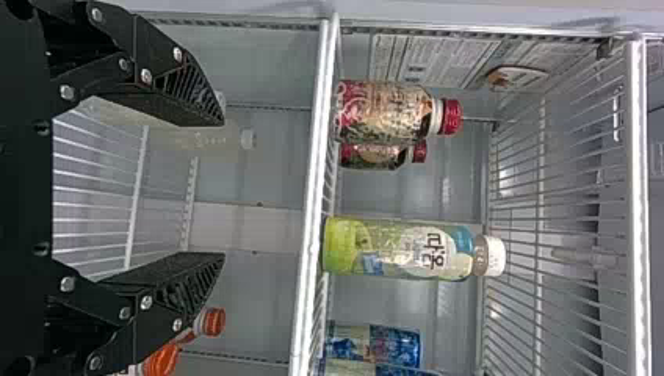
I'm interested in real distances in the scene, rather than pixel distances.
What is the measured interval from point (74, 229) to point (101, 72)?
42.8cm

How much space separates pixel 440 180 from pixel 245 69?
403 millimetres

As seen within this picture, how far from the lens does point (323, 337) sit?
1.405ft

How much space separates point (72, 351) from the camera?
9.7cm

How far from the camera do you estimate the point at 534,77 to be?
1.409 ft

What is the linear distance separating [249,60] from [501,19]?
308 millimetres

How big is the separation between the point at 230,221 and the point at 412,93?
457mm

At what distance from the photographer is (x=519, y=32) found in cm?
34.0

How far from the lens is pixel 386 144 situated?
35.9 centimetres

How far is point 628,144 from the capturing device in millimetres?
295

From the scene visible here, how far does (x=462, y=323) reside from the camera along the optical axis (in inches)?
24.53

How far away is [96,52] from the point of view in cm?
11.2

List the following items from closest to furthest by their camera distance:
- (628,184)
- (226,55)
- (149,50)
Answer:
1. (149,50)
2. (628,184)
3. (226,55)

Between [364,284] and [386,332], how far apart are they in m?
0.183

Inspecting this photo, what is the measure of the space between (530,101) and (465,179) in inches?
7.70

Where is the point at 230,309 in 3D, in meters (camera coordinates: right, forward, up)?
(-0.202, 0.645, -0.234)

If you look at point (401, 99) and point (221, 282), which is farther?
point (221, 282)

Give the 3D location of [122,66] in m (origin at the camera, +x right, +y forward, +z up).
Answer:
(-0.072, 0.113, 0.040)

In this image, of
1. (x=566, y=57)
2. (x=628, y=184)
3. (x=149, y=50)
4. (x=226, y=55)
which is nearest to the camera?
(x=149, y=50)

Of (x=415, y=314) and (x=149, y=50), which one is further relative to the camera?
(x=415, y=314)

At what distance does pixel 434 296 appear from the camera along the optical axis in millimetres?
629

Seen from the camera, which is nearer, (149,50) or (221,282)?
(149,50)

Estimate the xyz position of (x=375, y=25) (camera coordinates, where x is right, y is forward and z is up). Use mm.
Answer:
(39, 352, 167)
